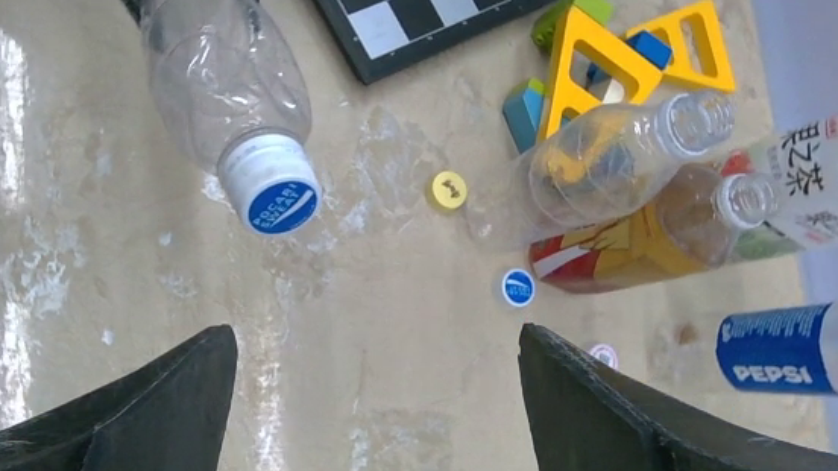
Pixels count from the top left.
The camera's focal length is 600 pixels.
Which object has the larger distance to the gripper's fingertips, the blue-labelled bottle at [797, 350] or the white cap at [267, 175]?

blue-labelled bottle

From the camera's view, to reach the yellow cap at [447, 190], which way must the white cap at [267, 175] travel horizontally?

right

The white cap at [267, 175] is fixed in place. Closer to the camera or farther from it: which way does the yellow cap at [447, 190] have to go to reach it?

closer

